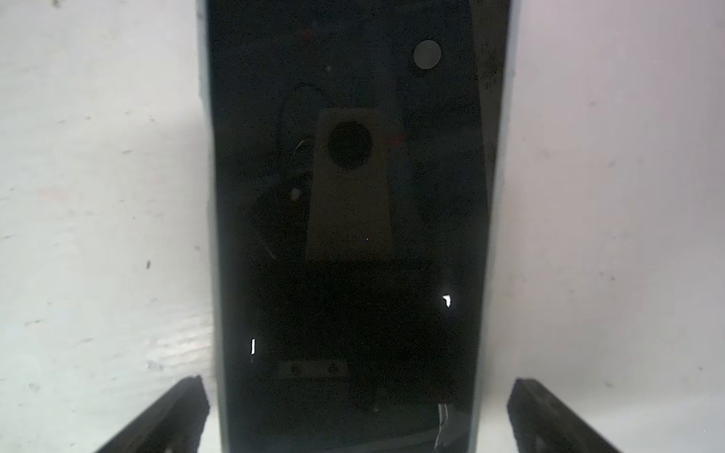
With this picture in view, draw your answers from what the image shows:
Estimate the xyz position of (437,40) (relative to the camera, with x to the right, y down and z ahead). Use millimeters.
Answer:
(19, -44, 80)

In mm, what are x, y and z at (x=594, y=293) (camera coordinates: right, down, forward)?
(70, 19, 102)

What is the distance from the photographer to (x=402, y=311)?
9.1 centimetres

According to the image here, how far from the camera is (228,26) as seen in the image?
0.260ft

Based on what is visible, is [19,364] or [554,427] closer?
[554,427]

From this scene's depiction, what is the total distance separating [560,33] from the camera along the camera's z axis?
84 mm

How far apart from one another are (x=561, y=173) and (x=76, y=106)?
134 mm

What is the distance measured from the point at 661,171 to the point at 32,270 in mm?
183

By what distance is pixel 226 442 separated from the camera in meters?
0.102

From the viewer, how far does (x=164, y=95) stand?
0.085m

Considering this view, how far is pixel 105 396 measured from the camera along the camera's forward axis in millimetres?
106

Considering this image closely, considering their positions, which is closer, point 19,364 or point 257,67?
point 257,67

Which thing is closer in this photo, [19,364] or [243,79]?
[243,79]

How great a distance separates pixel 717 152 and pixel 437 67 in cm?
8.3

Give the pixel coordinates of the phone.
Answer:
(351, 222)

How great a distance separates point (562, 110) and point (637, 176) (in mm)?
29

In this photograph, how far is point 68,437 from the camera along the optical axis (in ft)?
0.358

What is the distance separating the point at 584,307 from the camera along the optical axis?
10.3cm
